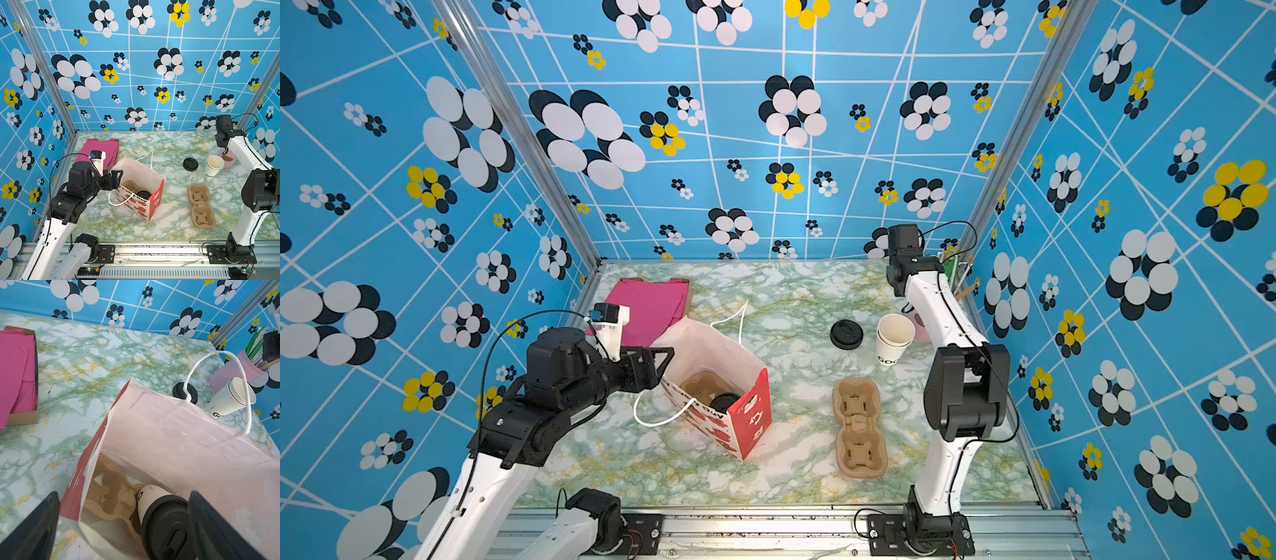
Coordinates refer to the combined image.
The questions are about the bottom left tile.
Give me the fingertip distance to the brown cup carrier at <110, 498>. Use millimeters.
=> 253 millimeters
